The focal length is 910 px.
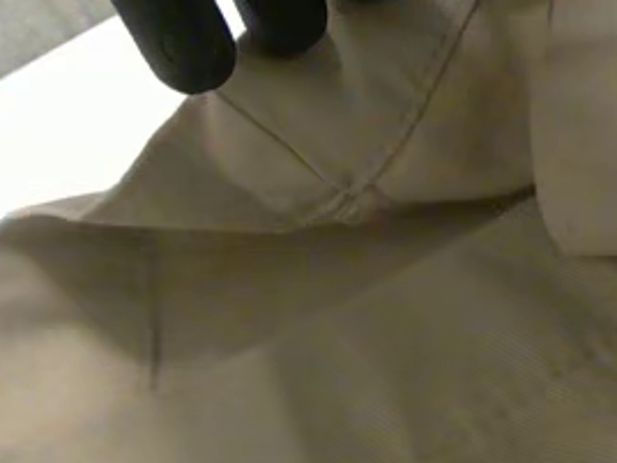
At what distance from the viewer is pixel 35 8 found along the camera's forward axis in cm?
55.5

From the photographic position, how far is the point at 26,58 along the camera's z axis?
56.0 centimetres

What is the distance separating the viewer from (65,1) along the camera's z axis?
22.07 inches

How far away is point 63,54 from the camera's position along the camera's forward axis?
546 millimetres
